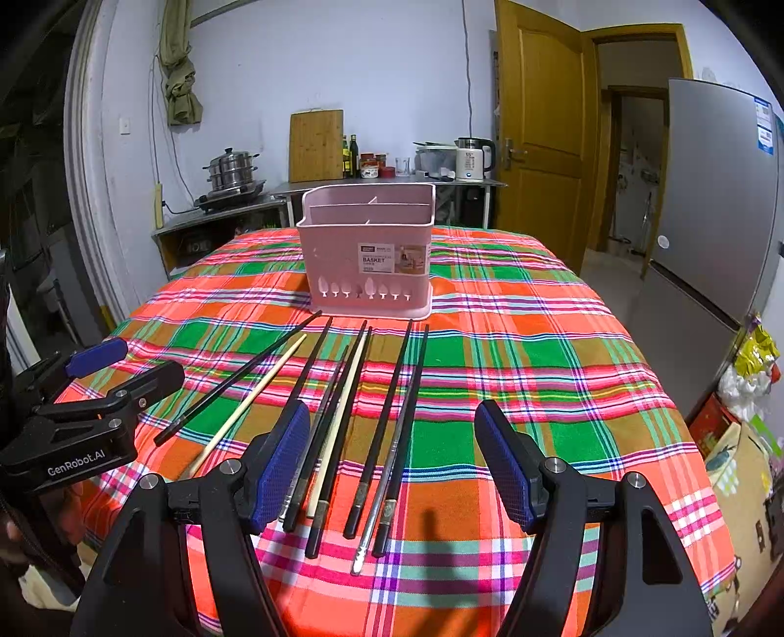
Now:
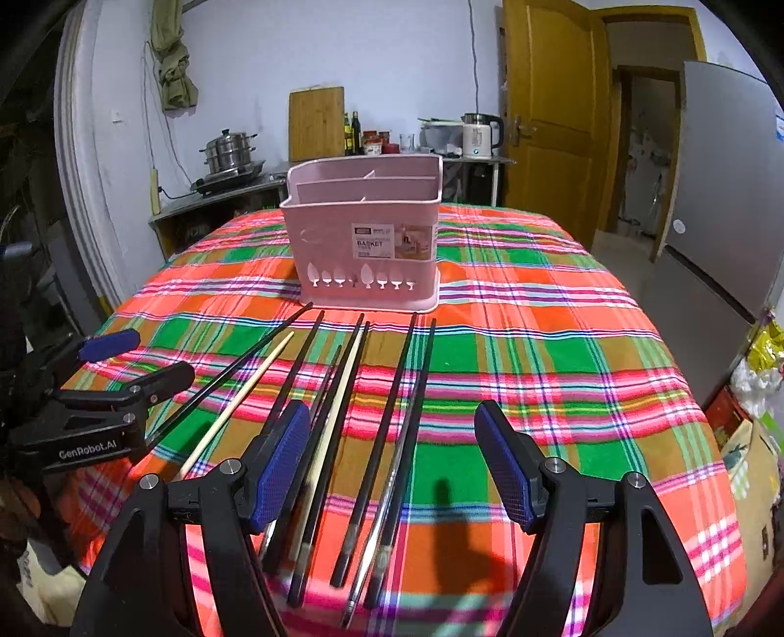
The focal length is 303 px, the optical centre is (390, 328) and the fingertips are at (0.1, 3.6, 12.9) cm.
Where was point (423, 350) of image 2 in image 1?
[418, 350]
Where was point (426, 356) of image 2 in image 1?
[421, 354]
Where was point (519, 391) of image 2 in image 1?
[500, 381]
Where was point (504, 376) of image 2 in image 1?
[487, 369]
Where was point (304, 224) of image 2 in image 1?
[316, 242]
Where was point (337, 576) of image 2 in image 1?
[349, 528]
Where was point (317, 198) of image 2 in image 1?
[327, 220]
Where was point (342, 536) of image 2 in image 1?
[353, 494]
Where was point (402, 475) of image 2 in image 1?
[402, 445]
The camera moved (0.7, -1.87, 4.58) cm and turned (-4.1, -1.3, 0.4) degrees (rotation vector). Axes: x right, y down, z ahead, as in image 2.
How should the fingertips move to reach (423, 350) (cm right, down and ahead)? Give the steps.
Same point in image 1: (418, 350)
Lens distortion: small
With the camera's turn undone = (418, 350) rotated by (4.1, 1.3, -0.4) degrees = (425, 328)
Shift in y = 328 - 350 = -22 px
Pixels from centre = 328 - 328 = 0 px
Depth = (focal length * move down - pixels from centre * move ahead) / shift = (303 * (-1.87) - 0 * 4.58) / (-22) = (-566.61 - 0) / (-22) = -566.61 / (-22) = 25.8 cm
Right of the camera = (x - centre x) * depth / focal length = (423 - 390) * 25.8 / 303 = 2.8 cm
Down from the camera = (y - centre y) * depth / focal length = (350 - 328) * 25.8 / 303 = 1.9 cm
Offset = (right, down, depth) - fingertips = (2.8, 1.9, 25.8) - (0.1, 3.6, 12.9) = (2.7, -1.7, 12.9) cm
Between the fingers? no
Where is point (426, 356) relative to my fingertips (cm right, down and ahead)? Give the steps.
Same point in image 1: (421, 354)
Lens distortion: small
With the camera's turn undone = (421, 354) rotated by (4.1, 1.3, -0.4) degrees = (428, 332)
Shift in y = 332 - 356 = -24 px
Pixels from centre = 332 - 328 = 4 px
Depth = (focal length * move down - pixels from centre * move ahead) / shift = (303 * (-1.87) - 4 * 4.58) / (-24) = (-566.61 - 18.32) / (-24) = -584.93 / (-24) = 24.4 cm
Right of the camera = (x - centre x) * depth / focal length = (426 - 390) * 24.4 / 303 = 2.9 cm
Down from the camera = (y - centre y) * depth / focal length = (356 - 328) * 24.4 / 303 = 2.3 cm
Offset = (right, down, depth) - fingertips = (2.9, 2.3, 24.4) - (0.1, 3.6, 12.9) = (2.8, -1.3, 11.5) cm
Between the fingers? no
